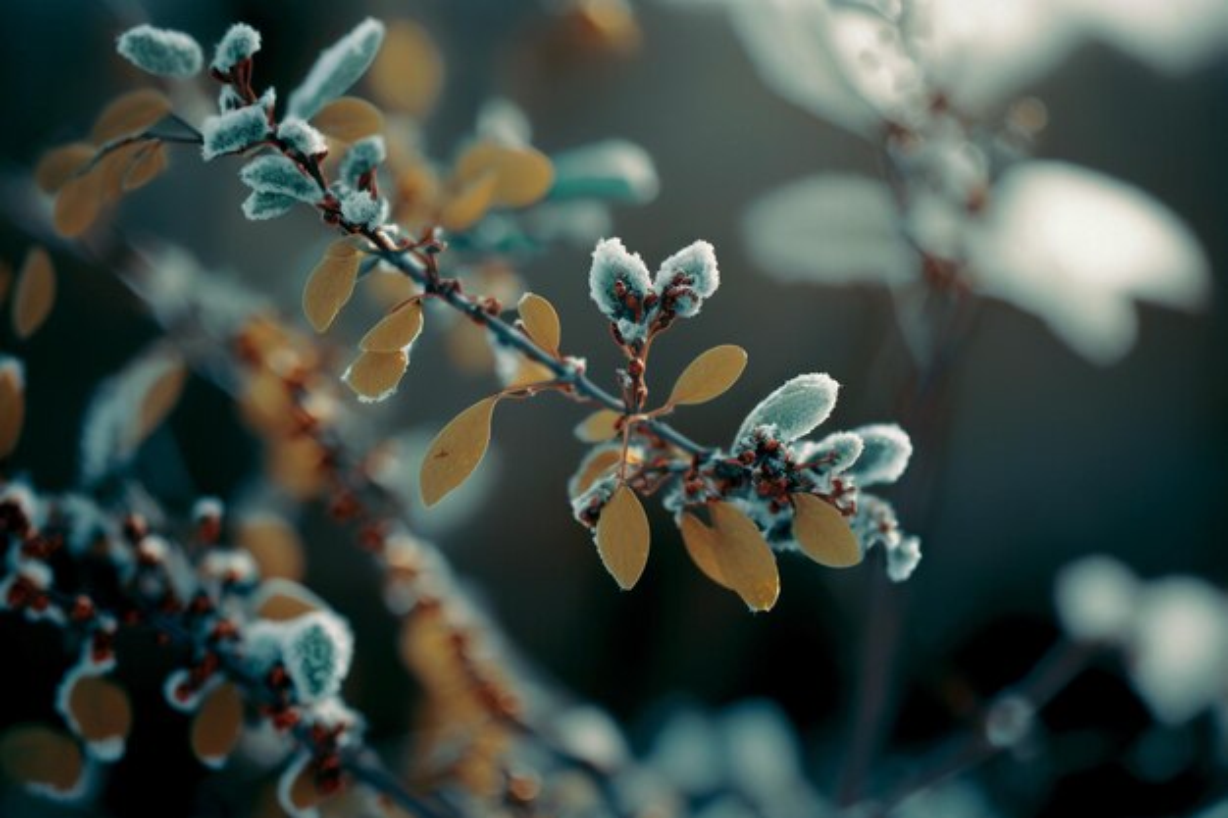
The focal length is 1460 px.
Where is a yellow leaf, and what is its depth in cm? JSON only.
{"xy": [456, 452], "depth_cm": 21.6}
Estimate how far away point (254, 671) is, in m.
0.260
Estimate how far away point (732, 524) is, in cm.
21.6
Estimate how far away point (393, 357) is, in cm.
21.7
